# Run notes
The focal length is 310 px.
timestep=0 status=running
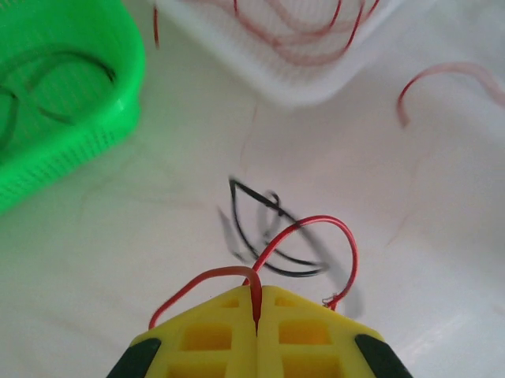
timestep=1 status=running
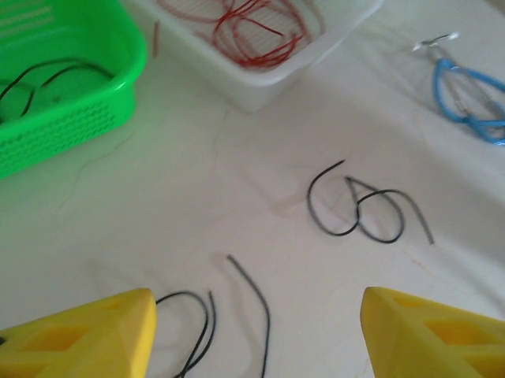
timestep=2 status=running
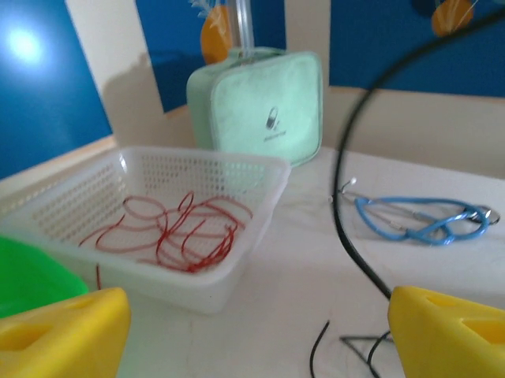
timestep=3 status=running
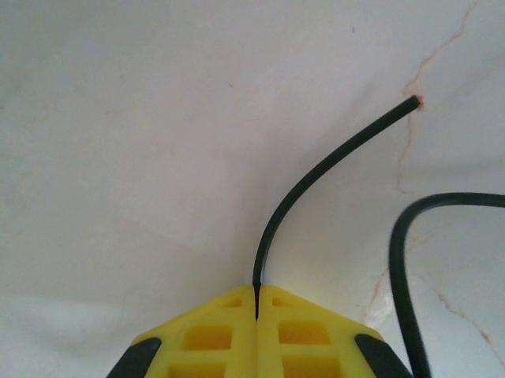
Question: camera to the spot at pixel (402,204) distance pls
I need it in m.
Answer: 0.090 metres

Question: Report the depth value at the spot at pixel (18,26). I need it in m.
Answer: 0.095 metres

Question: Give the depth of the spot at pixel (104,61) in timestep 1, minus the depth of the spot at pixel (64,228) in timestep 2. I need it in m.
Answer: -0.067 metres

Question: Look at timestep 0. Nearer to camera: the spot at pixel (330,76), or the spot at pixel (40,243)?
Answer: the spot at pixel (330,76)

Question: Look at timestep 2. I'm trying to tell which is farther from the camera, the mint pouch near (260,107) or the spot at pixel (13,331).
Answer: the mint pouch near (260,107)

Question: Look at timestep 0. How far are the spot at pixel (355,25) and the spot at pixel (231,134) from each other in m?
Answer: 0.179 metres

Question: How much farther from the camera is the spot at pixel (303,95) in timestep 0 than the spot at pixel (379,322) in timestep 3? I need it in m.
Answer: 0.113 metres

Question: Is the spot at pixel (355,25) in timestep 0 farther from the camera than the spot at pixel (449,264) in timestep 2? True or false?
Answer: false

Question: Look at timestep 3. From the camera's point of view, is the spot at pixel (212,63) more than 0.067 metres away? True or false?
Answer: true

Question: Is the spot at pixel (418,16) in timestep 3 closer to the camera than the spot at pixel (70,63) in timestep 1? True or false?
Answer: true

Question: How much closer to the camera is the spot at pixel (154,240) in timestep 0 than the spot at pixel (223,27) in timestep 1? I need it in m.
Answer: 0.168 metres

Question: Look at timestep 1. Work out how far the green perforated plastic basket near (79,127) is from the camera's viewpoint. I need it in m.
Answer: 0.329 metres

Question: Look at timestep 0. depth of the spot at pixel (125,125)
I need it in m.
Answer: 0.278 metres

